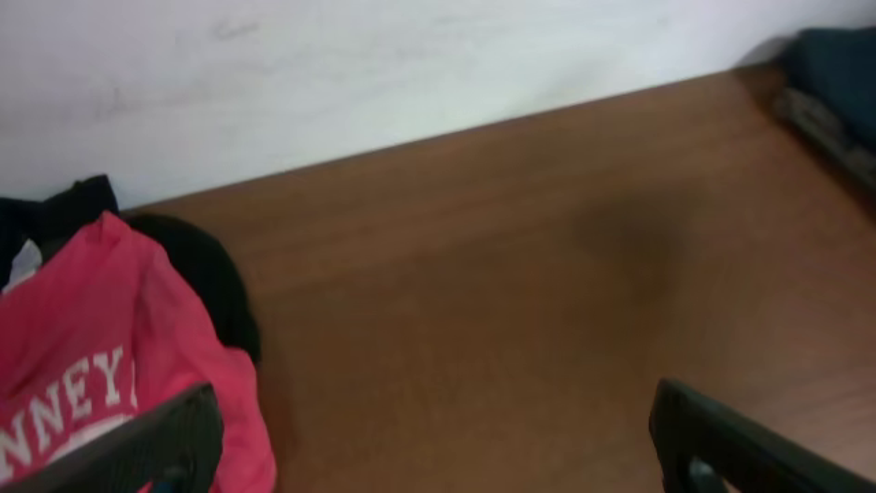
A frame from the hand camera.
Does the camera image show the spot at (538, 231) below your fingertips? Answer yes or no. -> no
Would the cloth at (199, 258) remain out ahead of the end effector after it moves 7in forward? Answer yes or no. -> yes
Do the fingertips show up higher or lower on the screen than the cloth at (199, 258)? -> lower
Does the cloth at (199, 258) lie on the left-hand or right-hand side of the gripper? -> left
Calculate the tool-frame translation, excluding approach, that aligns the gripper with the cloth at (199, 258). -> left: 9.3in, then down: 5.1in
